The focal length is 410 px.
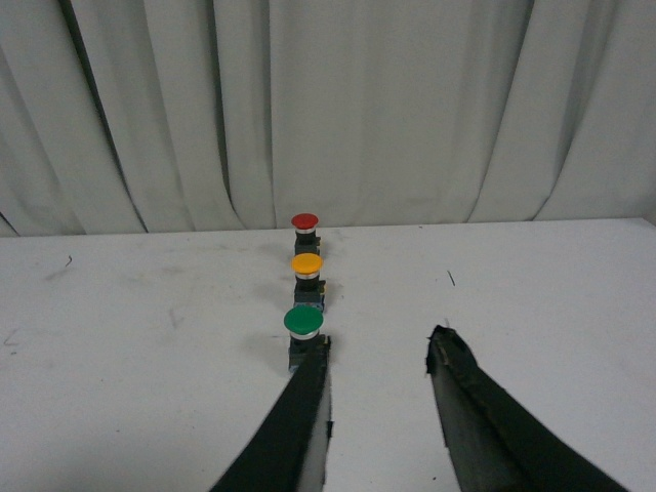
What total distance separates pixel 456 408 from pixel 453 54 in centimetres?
55.7

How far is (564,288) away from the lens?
549 mm

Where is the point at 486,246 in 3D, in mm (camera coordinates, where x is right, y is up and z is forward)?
(248, 7, 644)

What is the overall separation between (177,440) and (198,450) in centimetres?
2.4

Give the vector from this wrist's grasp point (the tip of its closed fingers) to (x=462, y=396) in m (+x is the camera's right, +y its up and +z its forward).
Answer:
(0.017, -0.005, -0.024)

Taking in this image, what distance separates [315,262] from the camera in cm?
48.6

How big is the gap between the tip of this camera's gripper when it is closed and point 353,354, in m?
0.37

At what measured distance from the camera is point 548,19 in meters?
0.51

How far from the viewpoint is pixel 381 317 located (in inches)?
20.01

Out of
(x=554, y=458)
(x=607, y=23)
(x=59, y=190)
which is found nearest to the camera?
(x=554, y=458)

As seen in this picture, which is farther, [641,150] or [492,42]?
[641,150]

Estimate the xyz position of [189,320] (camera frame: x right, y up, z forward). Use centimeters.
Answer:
(-17.6, -8.7, 51.3)

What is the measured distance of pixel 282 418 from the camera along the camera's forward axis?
0.07 metres

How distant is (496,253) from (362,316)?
0.843 feet

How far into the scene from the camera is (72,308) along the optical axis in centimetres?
54.0

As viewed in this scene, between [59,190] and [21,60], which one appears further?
[59,190]

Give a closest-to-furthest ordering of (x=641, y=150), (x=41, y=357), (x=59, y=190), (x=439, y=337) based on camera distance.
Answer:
(x=439, y=337)
(x=41, y=357)
(x=641, y=150)
(x=59, y=190)

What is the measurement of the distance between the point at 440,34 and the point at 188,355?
504mm

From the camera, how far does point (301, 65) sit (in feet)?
1.79

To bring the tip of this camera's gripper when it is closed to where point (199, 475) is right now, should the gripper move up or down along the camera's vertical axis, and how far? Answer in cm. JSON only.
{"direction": "down", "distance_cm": 16.7}

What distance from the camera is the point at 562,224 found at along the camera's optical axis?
2.295 ft

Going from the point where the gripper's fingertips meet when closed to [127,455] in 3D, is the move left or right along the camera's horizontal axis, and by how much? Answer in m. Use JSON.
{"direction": "left", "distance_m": 0.187}

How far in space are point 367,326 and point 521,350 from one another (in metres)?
0.17

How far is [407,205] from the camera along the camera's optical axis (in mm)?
682

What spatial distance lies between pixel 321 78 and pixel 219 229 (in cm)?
30.8

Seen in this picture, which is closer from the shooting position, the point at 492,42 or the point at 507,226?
the point at 492,42

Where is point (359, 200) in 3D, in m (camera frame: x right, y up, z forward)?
(0.050, 0.084, 0.676)
